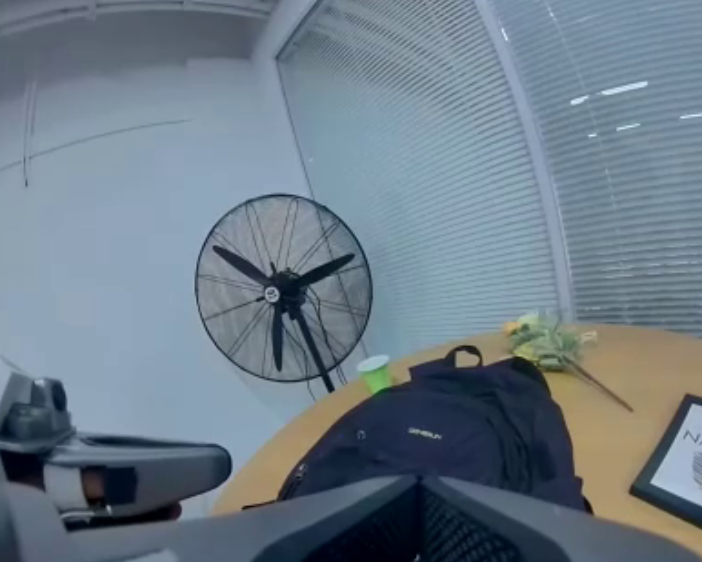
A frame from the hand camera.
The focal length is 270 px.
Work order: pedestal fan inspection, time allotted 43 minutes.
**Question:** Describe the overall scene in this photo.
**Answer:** A round-edged wooden table holds a dark backpack, a green cup, a flower stem and a black-framed item. Behind it, a large black fan stands near a white wall and windows covered by blinds. Parts of a gripper are visible along the bottom of the view.

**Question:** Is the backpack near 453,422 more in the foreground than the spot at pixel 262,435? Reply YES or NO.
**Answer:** YES

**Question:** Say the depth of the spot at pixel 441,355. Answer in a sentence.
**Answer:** The photo places the spot at pixel 441,355 at a depth of 66.5 cm.

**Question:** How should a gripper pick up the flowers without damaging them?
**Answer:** Gently, by the stem.

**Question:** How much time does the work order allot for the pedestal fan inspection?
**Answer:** The work order allots 43 minutes.

